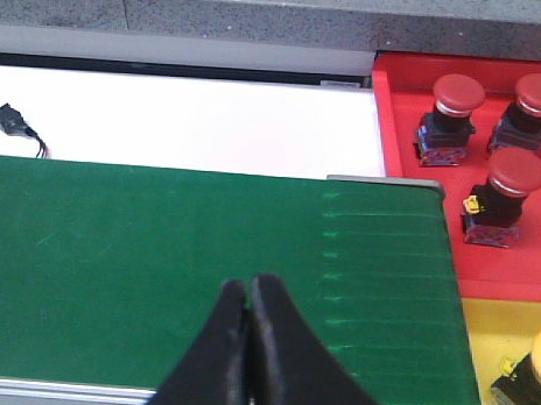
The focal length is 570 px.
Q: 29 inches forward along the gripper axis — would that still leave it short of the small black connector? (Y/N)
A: N.
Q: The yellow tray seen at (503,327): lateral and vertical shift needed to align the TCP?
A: 6.6 inches right and 6.5 inches down.
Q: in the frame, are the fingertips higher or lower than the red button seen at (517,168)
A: Lower.
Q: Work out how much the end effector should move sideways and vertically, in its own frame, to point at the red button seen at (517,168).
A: 7.0 inches right and 2.7 inches down.
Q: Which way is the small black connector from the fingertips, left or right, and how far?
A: 8.3 inches left.
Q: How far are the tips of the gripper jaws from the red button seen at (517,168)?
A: Roughly 13.0 inches.
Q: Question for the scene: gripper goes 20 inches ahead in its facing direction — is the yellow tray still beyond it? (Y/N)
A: N.
